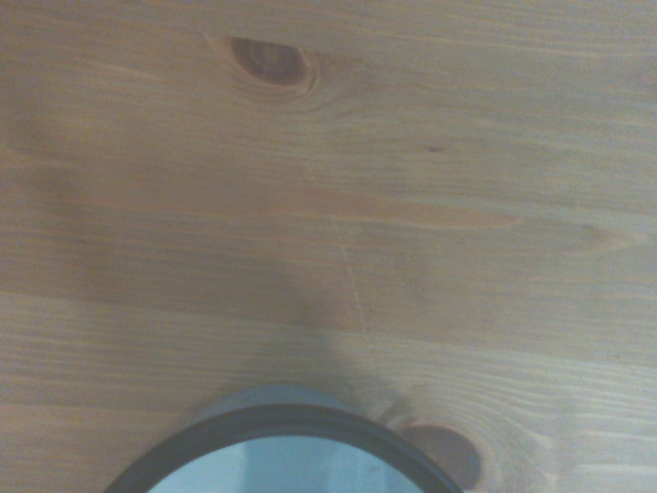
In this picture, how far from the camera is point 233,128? Point 233,128 sits about 21.0 cm away.
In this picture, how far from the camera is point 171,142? Point 171,142 sits about 20.7 cm away.
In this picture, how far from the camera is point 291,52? Point 291,52 sits about 21.4 cm away.
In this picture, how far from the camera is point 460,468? Point 460,468 sits about 20.7 cm away.
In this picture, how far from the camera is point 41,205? Point 41,205 sits about 20.1 cm away.
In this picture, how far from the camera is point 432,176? Point 432,176 sits about 21.6 cm away.
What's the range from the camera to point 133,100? Depth: 20.7 cm.
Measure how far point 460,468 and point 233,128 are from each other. It's about 13.6 cm.
